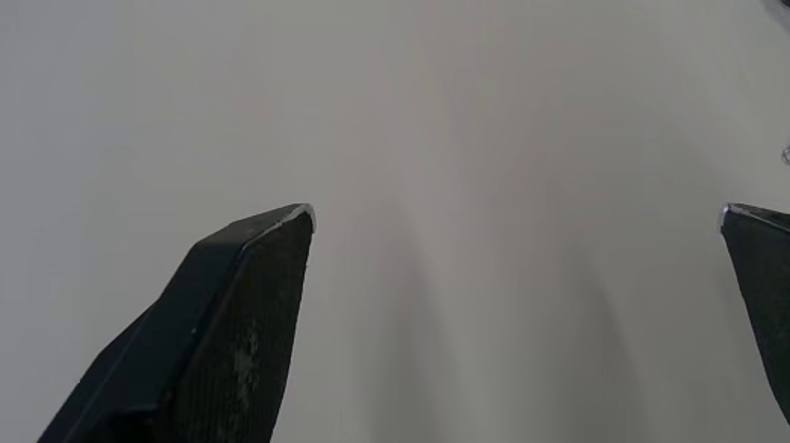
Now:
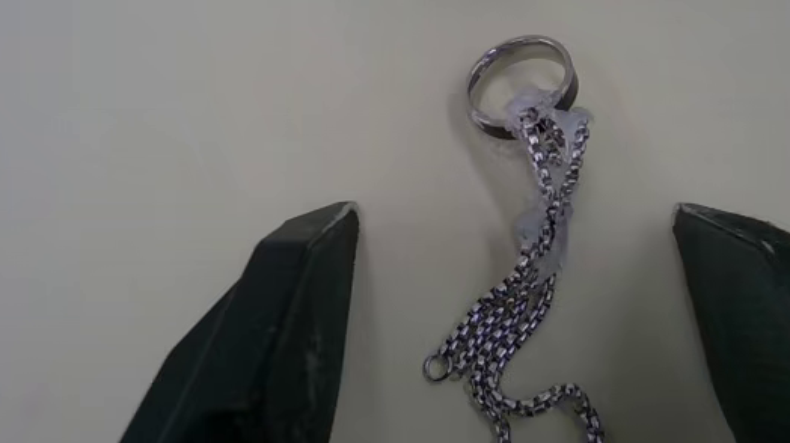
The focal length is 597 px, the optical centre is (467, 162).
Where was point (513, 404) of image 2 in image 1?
out of view
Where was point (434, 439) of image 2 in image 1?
out of view
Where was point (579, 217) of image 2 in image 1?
out of view
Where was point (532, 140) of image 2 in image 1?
out of view
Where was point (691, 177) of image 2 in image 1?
out of view
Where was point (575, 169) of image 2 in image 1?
out of view
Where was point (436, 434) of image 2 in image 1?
out of view
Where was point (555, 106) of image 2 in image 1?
out of view
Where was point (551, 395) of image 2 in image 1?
out of view
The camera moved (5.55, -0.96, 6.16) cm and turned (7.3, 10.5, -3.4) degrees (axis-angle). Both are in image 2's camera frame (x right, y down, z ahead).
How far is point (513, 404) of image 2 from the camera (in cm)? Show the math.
Match in image 1: out of view, so can't triangulate
Estimated depth ≈ 9.0 cm
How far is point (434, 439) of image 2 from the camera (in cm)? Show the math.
Match in image 1: out of view, so can't triangulate
Estimated depth ≈ 8.9 cm
